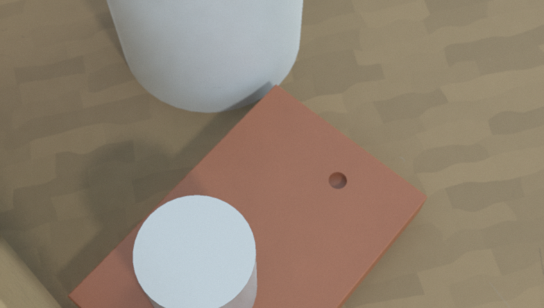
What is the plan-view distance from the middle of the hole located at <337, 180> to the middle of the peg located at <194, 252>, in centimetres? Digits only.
6.6
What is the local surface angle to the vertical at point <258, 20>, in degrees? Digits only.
0
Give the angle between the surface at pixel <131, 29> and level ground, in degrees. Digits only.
90
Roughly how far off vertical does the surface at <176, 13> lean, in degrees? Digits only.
0
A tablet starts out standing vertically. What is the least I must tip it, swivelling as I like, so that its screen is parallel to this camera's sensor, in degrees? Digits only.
65
